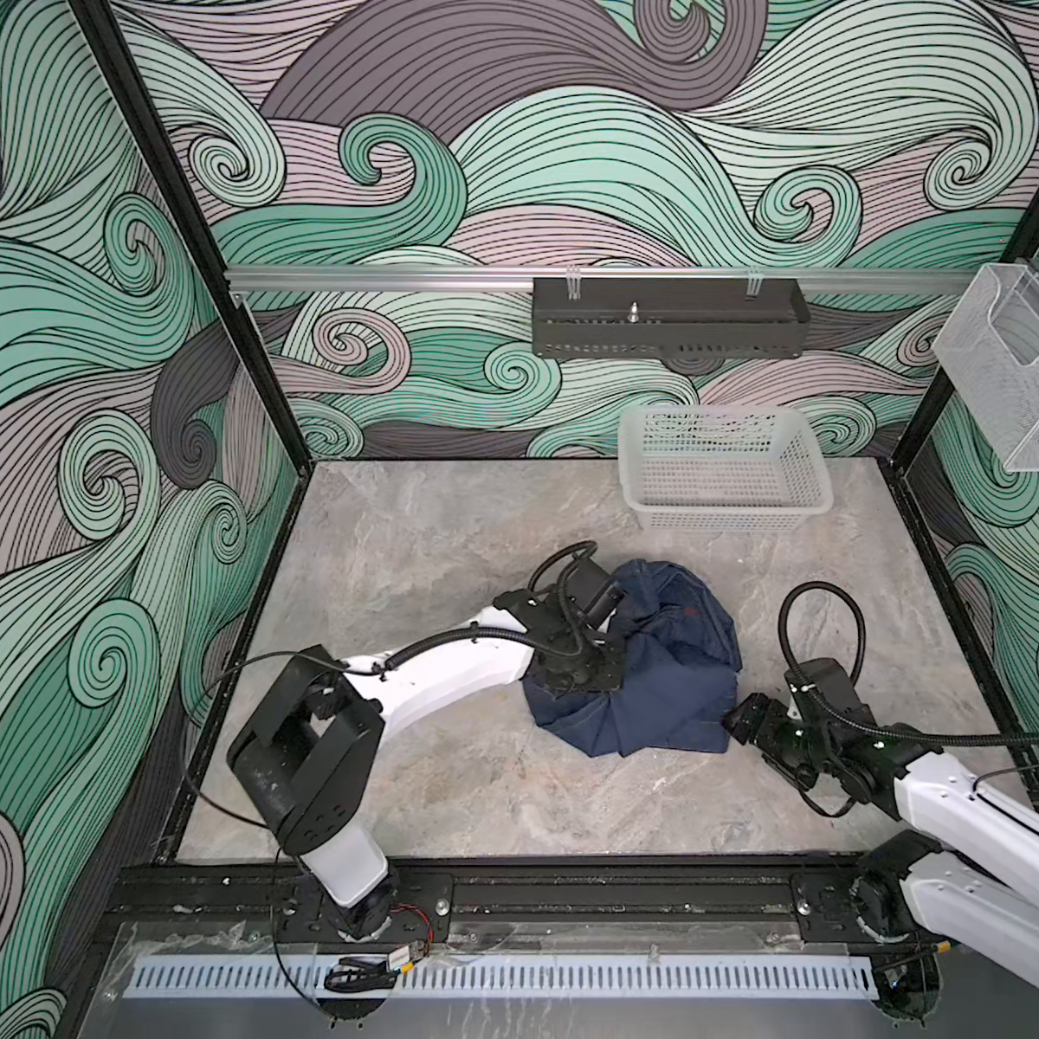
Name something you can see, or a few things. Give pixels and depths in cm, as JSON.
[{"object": "white perforated plastic basket", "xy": [684, 467], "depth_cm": 123.9}]
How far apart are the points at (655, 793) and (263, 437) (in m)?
0.903
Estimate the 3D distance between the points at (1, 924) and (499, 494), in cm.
84.4
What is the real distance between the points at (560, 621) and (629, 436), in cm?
59.5
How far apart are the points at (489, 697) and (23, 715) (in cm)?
52.8
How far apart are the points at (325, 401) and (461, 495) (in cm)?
31.0
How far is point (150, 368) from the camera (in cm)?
84.6
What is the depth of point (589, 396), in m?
1.187
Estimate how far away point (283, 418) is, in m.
1.176
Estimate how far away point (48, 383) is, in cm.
68.1
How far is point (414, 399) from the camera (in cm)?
118.5
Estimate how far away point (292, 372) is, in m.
1.134
